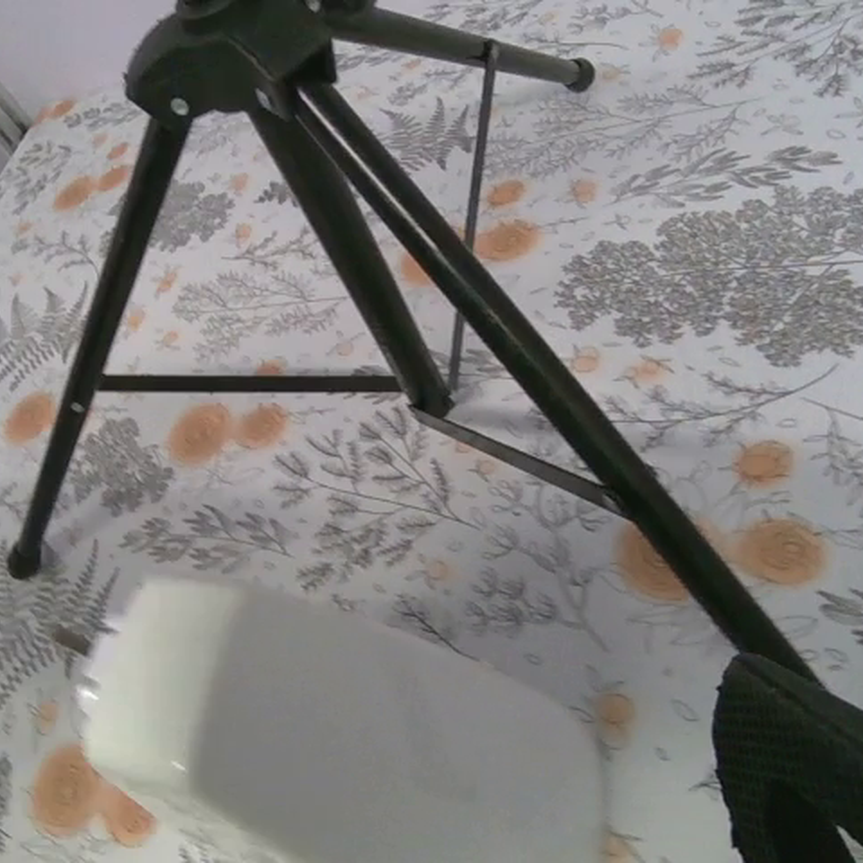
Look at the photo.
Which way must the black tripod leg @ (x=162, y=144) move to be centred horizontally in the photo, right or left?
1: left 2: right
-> 2
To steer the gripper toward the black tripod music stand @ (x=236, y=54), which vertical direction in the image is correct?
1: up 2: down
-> 1
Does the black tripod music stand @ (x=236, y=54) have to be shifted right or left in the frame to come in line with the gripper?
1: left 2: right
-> 2
